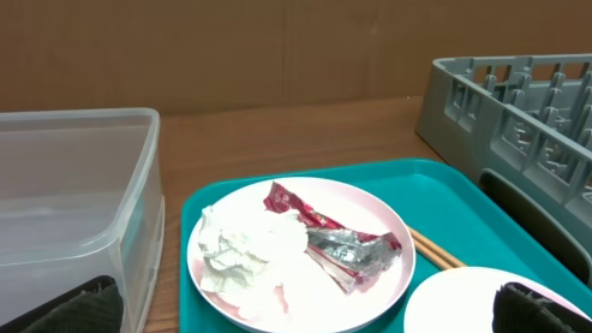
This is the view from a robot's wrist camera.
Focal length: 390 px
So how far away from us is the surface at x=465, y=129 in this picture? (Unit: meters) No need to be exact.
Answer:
I'd say 0.45 meters.
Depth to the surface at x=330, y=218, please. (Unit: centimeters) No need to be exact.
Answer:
The camera is 38 centimeters from the surface at x=330, y=218.
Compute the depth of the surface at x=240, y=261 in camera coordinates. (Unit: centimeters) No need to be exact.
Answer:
29 centimeters, roughly.
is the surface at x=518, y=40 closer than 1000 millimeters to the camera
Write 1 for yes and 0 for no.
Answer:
1
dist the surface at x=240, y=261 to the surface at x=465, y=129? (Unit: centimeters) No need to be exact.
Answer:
Approximately 31 centimeters.
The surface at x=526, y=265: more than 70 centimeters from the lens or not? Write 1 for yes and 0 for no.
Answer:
0
